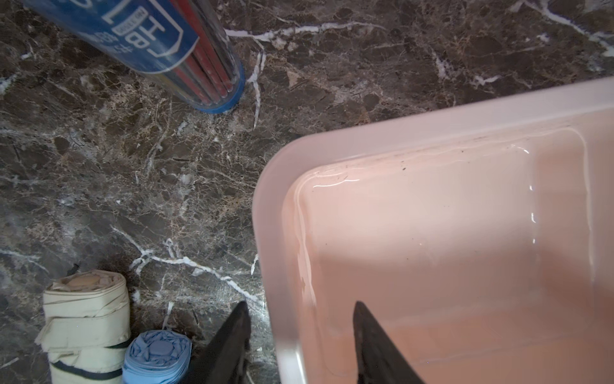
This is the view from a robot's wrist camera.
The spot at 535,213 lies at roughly 9.1 in from the camera.
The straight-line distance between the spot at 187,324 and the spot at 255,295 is 3.3 in.
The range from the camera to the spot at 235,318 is 3.2 in.
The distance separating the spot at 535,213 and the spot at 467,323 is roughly 5.2 in.
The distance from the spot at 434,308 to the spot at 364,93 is 9.1 in.
